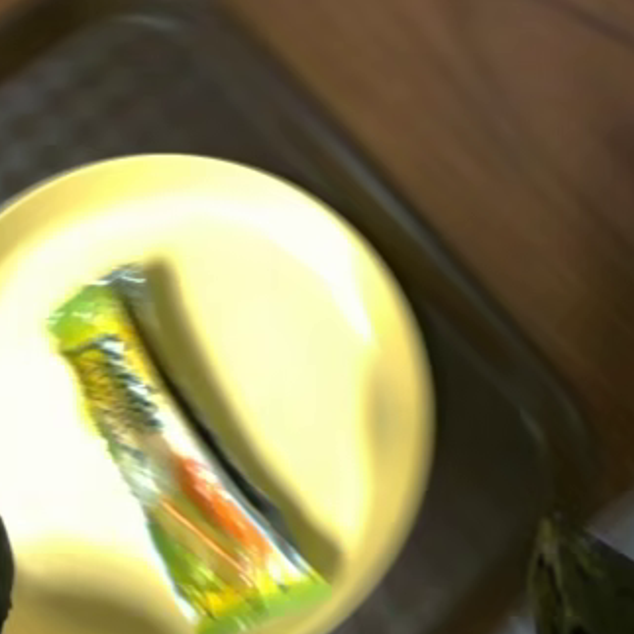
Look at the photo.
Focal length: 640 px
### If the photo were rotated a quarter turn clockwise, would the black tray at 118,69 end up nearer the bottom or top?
top

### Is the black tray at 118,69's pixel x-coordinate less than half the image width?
yes

